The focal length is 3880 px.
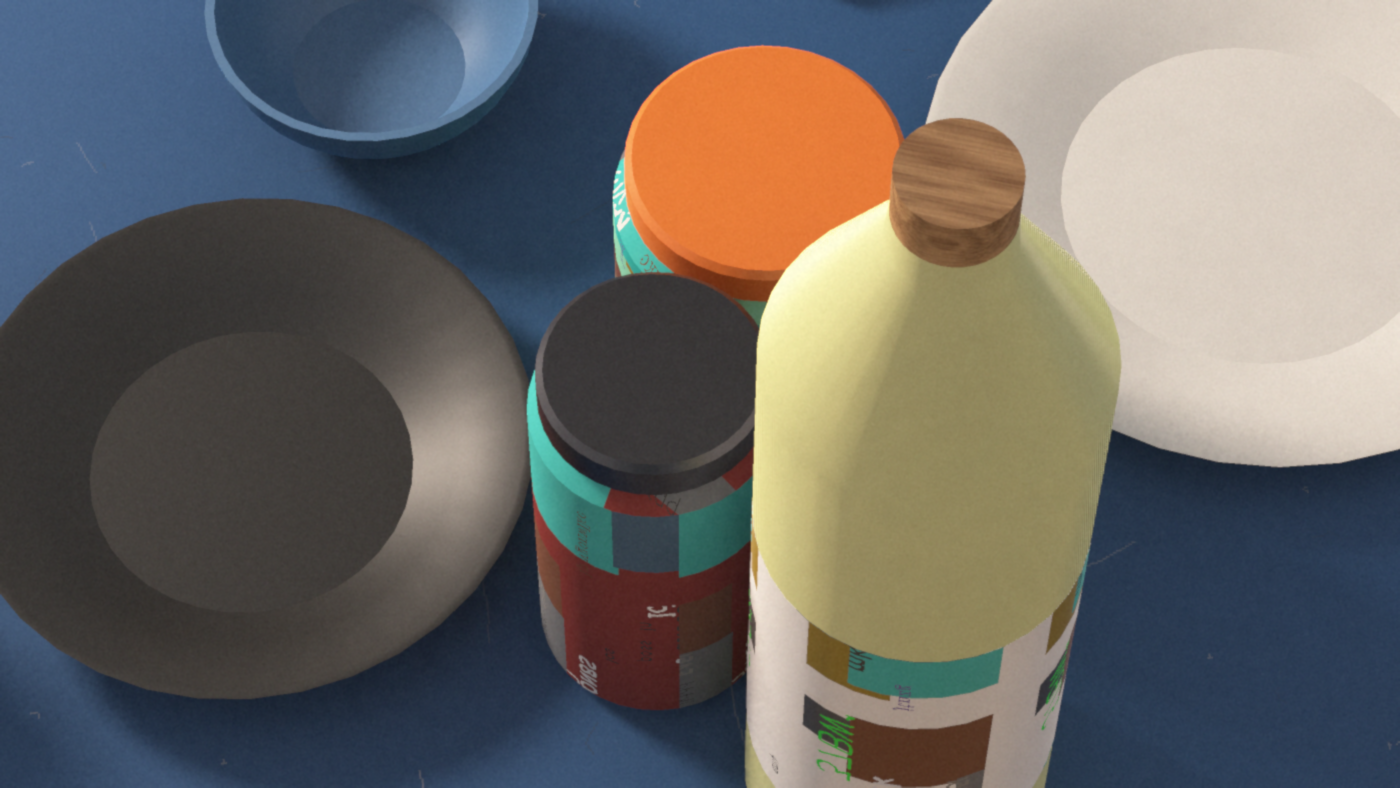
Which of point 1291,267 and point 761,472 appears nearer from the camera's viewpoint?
point 761,472

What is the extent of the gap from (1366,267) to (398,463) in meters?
0.310

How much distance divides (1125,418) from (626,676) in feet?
0.578

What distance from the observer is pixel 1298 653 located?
45.51 inches

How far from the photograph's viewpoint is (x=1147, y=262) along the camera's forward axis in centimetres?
122.2

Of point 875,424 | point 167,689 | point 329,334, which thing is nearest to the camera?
point 875,424

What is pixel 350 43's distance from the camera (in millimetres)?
1264

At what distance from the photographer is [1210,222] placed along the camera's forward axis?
1.229 meters

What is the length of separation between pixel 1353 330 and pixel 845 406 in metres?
0.346

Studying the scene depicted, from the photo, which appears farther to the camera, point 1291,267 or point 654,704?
point 1291,267

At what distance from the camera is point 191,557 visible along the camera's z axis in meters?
1.167

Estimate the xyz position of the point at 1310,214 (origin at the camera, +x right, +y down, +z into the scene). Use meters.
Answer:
(0.194, -0.057, 1.231)

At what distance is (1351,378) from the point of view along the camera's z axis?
119.4cm

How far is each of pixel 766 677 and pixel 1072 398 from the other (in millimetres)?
165

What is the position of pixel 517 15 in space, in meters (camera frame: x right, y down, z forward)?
(-0.059, -0.121, 1.243)

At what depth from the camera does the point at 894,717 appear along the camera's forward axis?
1.010 m

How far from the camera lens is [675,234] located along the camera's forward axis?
3.525 feet
